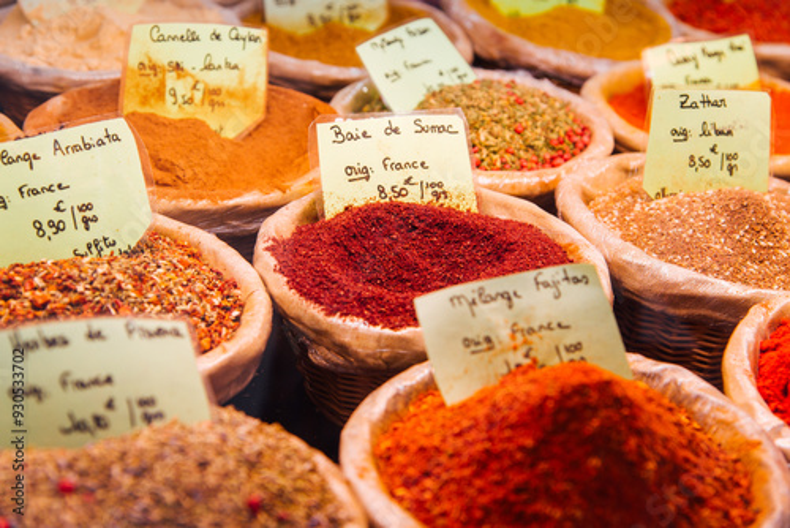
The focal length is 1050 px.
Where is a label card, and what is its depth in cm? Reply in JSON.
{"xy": [519, 328], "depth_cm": 64.5}
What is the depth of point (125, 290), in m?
0.69
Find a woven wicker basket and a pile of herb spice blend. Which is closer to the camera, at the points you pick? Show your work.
Woven wicker basket: at (357, 342), depth: about 68.8 cm
Pile of herb spice blend: at (403, 256), depth: about 76.9 cm
Depths: 68.8 < 76.9
Closer: woven wicker basket
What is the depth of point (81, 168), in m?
0.74
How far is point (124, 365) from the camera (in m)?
0.59
